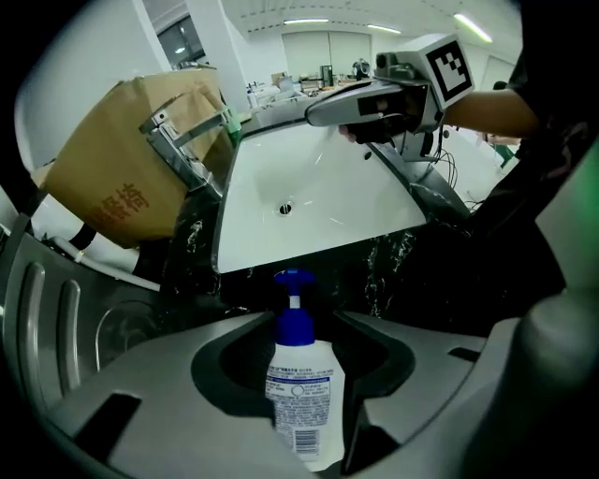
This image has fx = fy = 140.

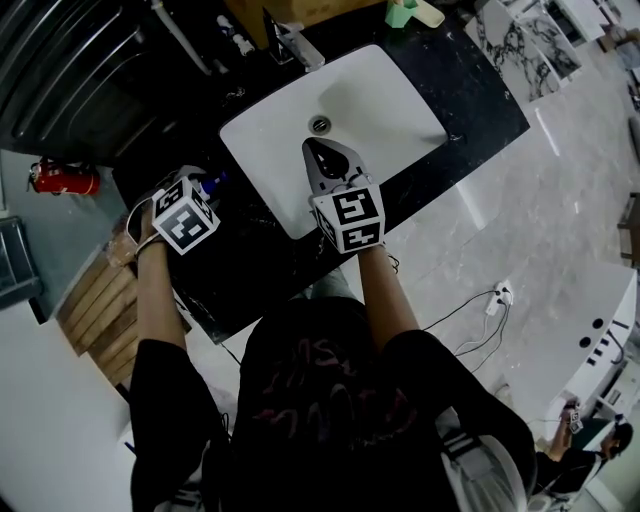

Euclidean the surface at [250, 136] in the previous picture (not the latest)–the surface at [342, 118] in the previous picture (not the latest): 0.390 metres
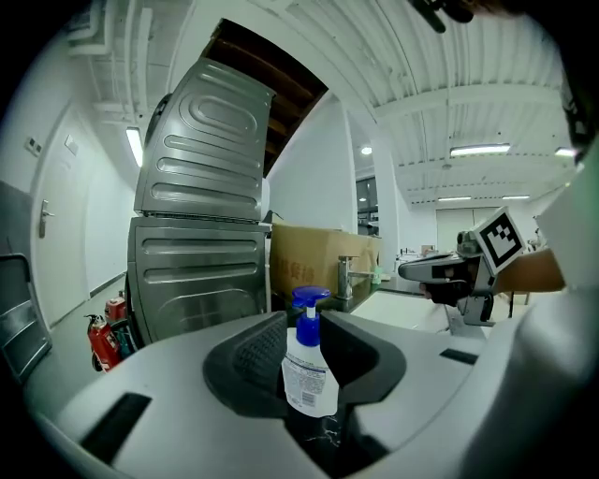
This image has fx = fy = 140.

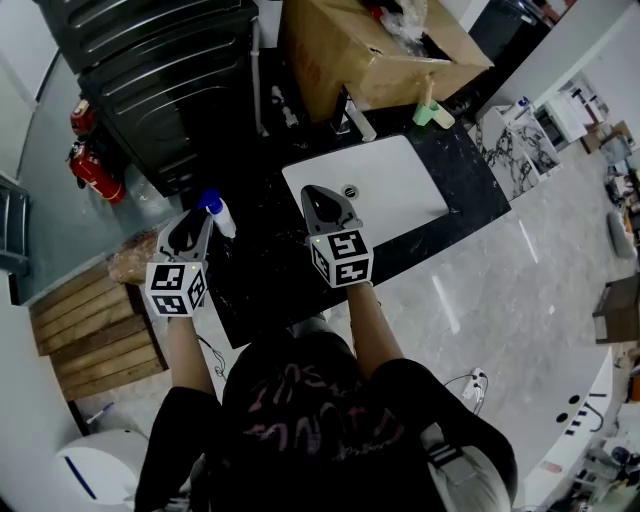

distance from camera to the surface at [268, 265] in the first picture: 0.153 metres
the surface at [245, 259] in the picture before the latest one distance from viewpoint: 0.549 metres
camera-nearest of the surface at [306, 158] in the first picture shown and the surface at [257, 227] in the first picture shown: the surface at [257, 227] in the first picture shown
